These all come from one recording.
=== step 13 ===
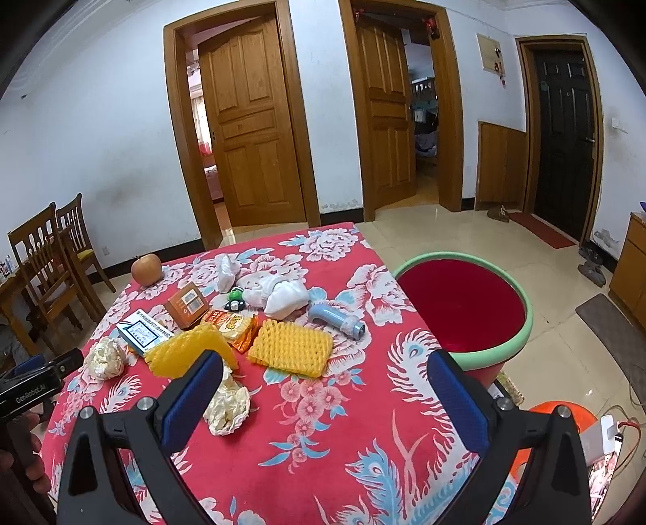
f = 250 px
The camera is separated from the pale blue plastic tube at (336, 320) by 27 cm.
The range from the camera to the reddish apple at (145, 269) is 41 cm.
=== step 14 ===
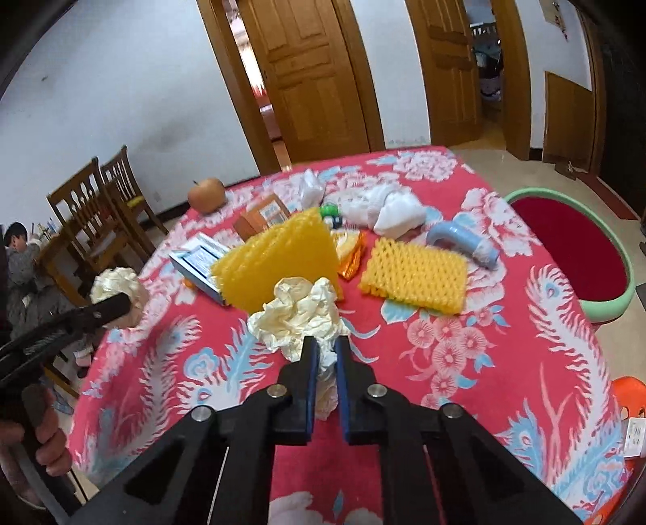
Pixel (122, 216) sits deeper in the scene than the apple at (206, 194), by 85 cm.
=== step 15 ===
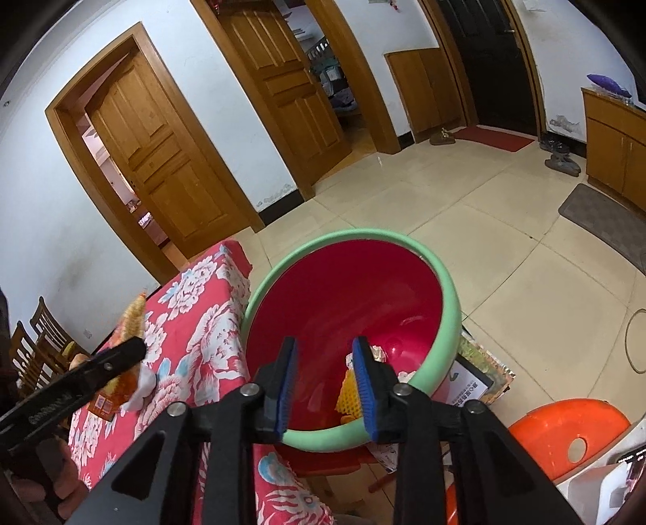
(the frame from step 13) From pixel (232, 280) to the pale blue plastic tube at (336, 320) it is 19 cm.
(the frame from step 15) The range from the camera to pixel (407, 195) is 134 cm.
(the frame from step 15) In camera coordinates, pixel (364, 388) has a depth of 9 cm.
